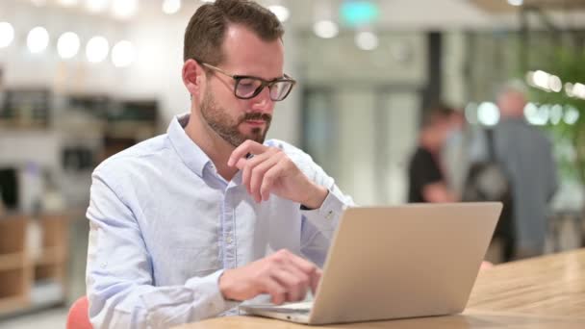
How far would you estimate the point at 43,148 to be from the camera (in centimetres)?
955

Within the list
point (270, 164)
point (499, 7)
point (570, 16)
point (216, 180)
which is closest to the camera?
point (270, 164)

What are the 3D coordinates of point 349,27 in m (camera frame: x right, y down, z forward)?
(0.77, -1.85, 12.96)

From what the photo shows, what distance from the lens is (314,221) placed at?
2.03 metres

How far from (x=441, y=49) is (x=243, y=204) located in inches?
442

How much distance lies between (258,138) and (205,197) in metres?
0.17

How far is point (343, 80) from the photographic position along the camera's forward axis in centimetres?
1333

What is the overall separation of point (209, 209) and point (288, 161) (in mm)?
310

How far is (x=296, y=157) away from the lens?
2320 mm

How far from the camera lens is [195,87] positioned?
84.0 inches

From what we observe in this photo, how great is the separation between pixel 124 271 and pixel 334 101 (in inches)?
463

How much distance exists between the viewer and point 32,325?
772 centimetres

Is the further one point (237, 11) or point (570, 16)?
point (570, 16)

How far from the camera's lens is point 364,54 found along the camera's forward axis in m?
13.2

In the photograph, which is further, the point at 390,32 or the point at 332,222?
the point at 390,32

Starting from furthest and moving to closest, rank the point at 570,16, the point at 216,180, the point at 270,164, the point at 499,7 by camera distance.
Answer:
1. the point at 570,16
2. the point at 499,7
3. the point at 216,180
4. the point at 270,164

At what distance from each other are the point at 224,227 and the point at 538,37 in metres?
10.0

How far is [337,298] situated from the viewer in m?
1.45

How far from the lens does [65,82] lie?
9703mm

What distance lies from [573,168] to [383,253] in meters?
8.28

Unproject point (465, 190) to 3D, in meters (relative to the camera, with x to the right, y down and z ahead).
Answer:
(1.26, 0.19, 6.98)

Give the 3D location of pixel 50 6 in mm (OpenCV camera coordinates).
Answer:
(-2365, -1547, 9375)

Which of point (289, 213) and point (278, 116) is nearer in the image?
point (289, 213)
